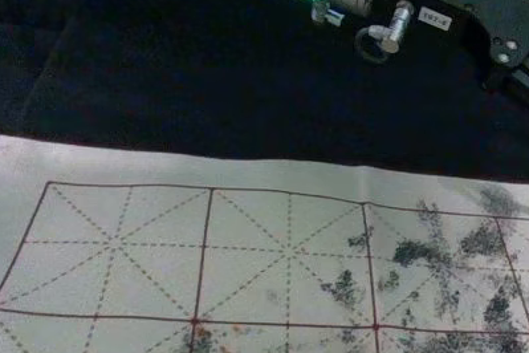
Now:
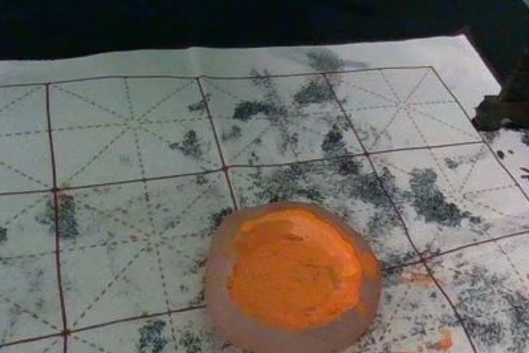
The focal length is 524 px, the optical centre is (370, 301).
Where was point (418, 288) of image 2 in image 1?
out of view
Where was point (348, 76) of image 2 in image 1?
[521, 225]
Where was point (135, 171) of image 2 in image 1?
[280, 313]
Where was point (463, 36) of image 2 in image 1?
out of view
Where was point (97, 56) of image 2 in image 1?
[266, 162]
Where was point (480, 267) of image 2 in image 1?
out of view
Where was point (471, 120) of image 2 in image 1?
out of view
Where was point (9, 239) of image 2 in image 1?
out of view
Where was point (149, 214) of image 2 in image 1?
out of view
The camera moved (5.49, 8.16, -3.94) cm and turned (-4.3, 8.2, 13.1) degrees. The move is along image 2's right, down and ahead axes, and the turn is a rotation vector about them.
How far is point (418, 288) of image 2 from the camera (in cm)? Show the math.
Match in image 1: out of view, so can't triangulate
Depth ≈ 30.5 cm
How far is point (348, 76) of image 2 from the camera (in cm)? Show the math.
Match in image 1: (521, 225)
Lens distortion: small
With the camera's turn undone = (521, 225) rotated by (4.3, -8.2, -13.1) degrees = (420, 164)
Parallax in y = 164 − 76 = 88 px
Pixels from centre = 164 − 301 = -137 px
Depth = (focal length × move down − pixels from centre × move ahead) / parallax = (524 × 8.16 − (-137) × (-3.94)) / 88 = (4275.84 − 539.78) / 88 = 3736.06 / 88 = 42.5 cm
